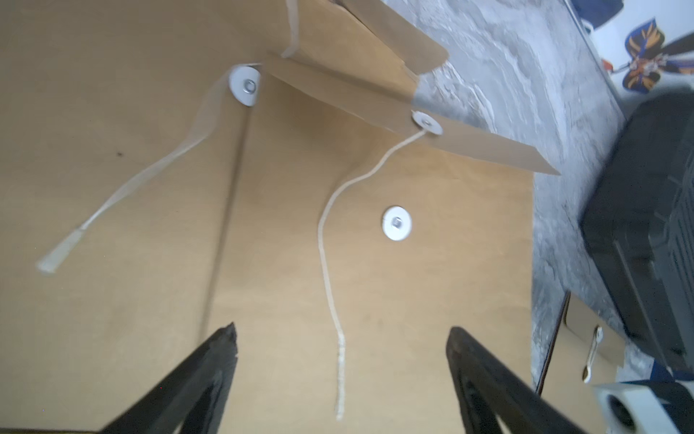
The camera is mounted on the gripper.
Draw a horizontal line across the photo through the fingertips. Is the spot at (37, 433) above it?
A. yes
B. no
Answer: B
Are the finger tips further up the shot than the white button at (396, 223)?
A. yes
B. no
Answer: B
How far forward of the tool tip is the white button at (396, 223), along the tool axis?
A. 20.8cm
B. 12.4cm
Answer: B
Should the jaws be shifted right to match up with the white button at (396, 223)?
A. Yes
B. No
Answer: A
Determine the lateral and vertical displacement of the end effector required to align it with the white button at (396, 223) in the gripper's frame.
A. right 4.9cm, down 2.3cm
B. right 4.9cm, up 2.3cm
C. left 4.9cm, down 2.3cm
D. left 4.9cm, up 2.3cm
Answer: A
